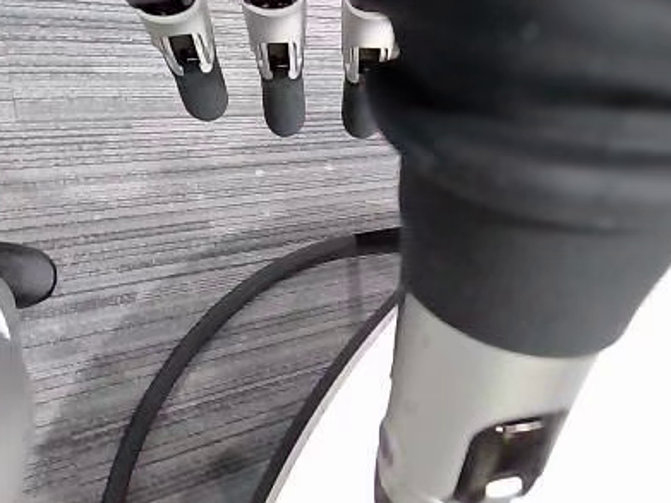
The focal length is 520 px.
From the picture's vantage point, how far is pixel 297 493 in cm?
25.7

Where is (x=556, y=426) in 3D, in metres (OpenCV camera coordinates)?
(0.032, 0.025, 0.076)

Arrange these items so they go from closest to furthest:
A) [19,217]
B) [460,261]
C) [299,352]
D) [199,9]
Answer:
[460,261] → [199,9] → [19,217] → [299,352]

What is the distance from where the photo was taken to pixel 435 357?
2.83 inches

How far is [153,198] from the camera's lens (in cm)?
56.8

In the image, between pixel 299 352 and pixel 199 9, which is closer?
pixel 199 9

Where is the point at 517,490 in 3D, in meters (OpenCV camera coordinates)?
(0.029, 0.038, 0.082)

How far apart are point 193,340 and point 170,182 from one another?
0.175m

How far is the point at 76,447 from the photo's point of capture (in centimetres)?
52.3

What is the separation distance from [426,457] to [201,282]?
1.734 ft

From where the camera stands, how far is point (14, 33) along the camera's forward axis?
524 millimetres

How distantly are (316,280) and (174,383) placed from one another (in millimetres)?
200

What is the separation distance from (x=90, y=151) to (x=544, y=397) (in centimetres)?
56.7

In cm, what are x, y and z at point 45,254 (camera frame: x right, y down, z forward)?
(-28.5, 0.3, 51.7)

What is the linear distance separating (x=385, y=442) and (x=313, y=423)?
18.9 centimetres

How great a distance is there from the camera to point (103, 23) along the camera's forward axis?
0.559m

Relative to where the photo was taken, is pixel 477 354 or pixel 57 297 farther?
pixel 57 297

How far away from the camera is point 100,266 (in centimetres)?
54.2

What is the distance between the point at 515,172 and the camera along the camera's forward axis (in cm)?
5.3

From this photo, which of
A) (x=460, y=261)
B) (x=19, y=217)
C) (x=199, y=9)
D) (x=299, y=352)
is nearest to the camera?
(x=460, y=261)

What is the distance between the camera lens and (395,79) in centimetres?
6.3

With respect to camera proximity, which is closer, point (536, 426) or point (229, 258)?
point (536, 426)

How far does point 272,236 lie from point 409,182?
56.1 centimetres
